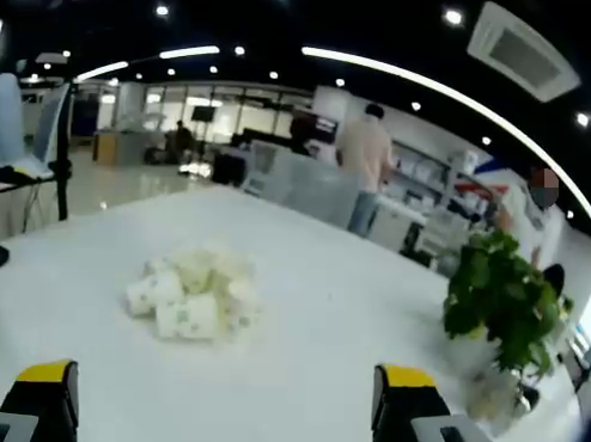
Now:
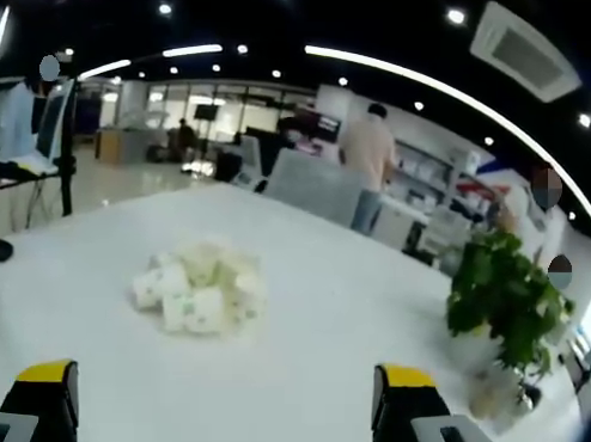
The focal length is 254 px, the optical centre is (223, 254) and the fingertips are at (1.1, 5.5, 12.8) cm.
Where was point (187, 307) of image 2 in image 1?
[181, 314]
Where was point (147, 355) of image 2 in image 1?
[141, 361]
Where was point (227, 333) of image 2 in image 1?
[221, 340]
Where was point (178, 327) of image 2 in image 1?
[172, 334]
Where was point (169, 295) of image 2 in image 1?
[163, 302]
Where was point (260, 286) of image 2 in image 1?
[253, 292]
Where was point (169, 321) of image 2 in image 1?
[162, 328]
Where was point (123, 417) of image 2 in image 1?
[118, 422]
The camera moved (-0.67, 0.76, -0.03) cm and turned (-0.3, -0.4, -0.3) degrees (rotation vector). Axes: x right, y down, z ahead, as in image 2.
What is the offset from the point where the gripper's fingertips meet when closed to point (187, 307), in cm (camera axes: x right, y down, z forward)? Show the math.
Same point in image 1: (181, 314)
Lens distortion: small
Without the rotation = (181, 314) rotated by (0.3, 0.4, 0.3) degrees = (183, 312)
Disparity in y = 312 - 307 = 5 px, too small to triangulate
Depth ~ 34.3 cm
Right of the camera = (x - centre x) * depth / focal length = (187 - 223) * 34.3 / 254 = -4.9 cm
Down from the camera = (y - centre y) * depth / focal length = (307 - 254) * 34.3 / 254 = 7.2 cm
Offset = (right, down, depth) - fingertips = (-4.9, 7.2, 34.3) - (1.1, 5.5, 12.8) = (-6.0, 1.7, 21.5) cm
Between the fingers? no
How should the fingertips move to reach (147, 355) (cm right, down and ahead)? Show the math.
Same point in image 1: (141, 361)
Lens distortion: too large to triangulate
Depth ~ 31.5 cm
Right of the camera ~ -10.2 cm
Down from the camera ~ 13.7 cm
Offset = (right, down, depth) - fingertips = (-10.2, 13.7, 31.5) - (1.1, 5.5, 12.8) = (-11.3, 8.2, 18.7) cm
Between the fingers? no
